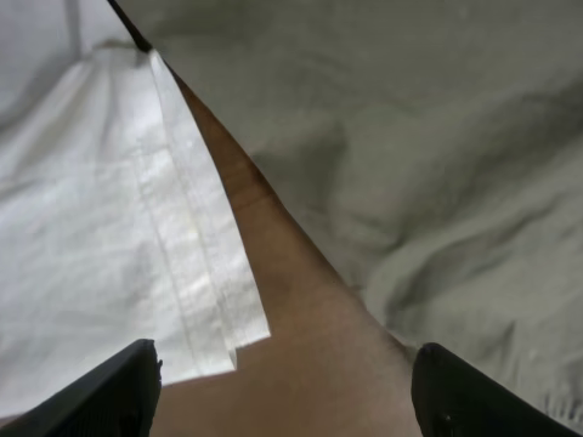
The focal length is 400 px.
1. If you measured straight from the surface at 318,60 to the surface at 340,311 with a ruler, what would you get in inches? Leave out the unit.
6.0
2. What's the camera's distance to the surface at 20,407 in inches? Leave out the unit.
9.3
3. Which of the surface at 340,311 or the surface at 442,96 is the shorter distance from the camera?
surface at 442,96
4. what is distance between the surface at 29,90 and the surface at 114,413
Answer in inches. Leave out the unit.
7.1
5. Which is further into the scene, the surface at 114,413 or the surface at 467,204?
surface at 467,204
